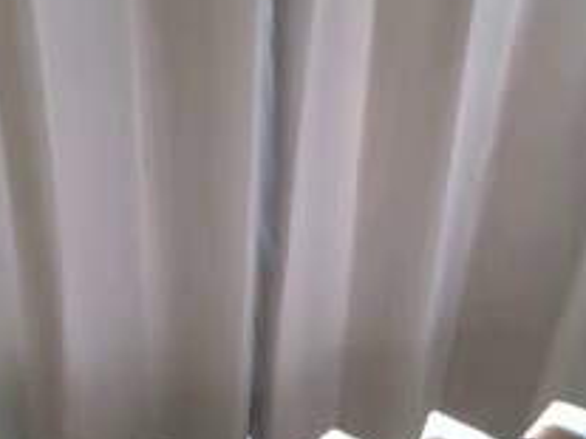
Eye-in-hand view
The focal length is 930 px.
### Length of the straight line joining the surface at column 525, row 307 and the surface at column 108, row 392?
Around 567 millimetres

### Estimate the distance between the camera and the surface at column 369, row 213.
Around 1120 millimetres

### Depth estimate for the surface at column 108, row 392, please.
Around 1197 millimetres

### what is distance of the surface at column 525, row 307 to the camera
Around 1261 millimetres

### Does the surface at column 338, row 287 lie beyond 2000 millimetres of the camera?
No

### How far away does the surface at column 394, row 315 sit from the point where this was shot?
Around 1210 millimetres

